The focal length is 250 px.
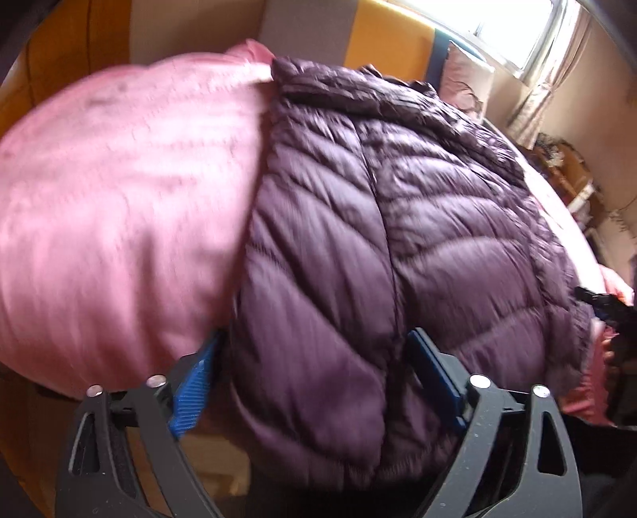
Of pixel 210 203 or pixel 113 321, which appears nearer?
pixel 113 321

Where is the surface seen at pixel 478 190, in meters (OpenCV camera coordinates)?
(0.154, -0.073, 0.193)

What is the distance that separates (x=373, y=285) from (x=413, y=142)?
0.176m

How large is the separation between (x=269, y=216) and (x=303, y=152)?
7.1 cm

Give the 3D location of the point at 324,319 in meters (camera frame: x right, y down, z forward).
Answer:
(0.002, 0.023, 0.106)

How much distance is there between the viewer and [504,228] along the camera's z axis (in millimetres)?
168

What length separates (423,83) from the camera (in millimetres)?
380

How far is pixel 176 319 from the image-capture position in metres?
0.099

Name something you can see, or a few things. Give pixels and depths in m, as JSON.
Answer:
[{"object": "pink bedcover", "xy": [119, 207], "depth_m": 0.121}, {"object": "purple quilted jacket", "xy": [398, 222], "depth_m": 0.144}]

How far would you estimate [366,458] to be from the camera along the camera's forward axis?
8.2 cm

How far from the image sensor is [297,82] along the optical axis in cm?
21.4

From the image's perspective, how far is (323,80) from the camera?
0.721ft

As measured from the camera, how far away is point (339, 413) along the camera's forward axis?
90 millimetres

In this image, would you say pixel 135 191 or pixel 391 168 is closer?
pixel 135 191

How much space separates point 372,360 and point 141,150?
9.53 inches

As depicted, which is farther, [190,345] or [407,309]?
[407,309]

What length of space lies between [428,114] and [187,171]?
27.8 cm

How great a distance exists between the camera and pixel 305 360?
9.5 centimetres
